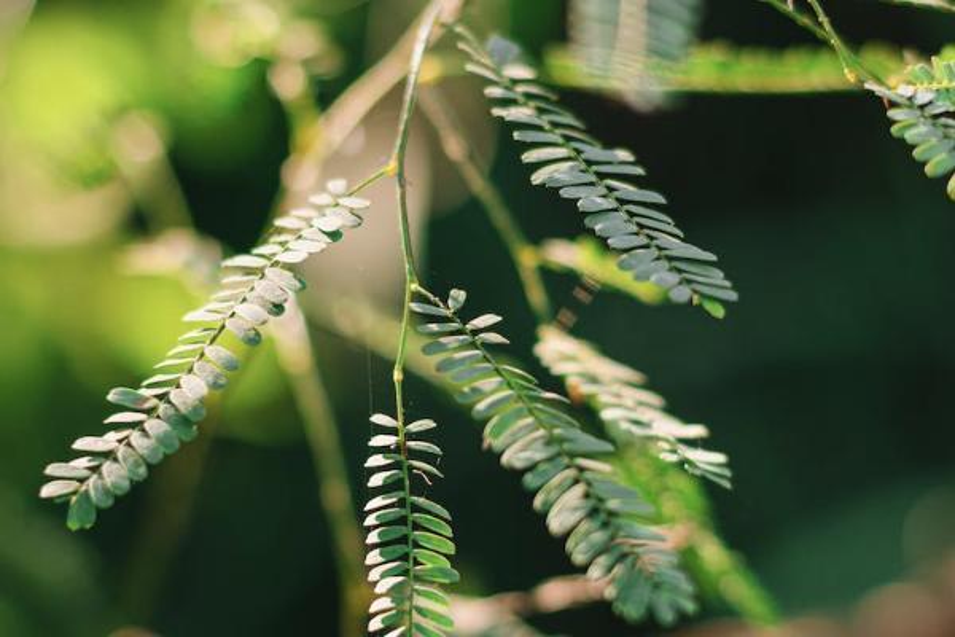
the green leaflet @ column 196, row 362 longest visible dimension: 0.05 meters
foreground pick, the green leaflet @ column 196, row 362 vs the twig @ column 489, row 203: the green leaflet
